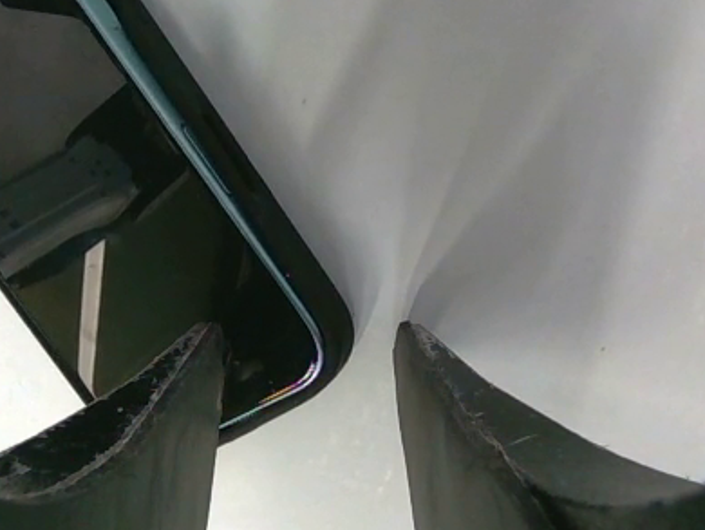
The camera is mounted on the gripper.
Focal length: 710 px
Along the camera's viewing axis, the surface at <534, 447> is 9 centimetres out.
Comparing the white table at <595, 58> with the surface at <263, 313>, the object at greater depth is the surface at <263, 313>.
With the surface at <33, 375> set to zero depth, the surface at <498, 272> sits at -7 centimetres.
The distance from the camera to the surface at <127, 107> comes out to 15 centimetres.
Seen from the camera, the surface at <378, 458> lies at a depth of 17 centimetres.
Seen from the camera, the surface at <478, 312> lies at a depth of 15 centimetres.
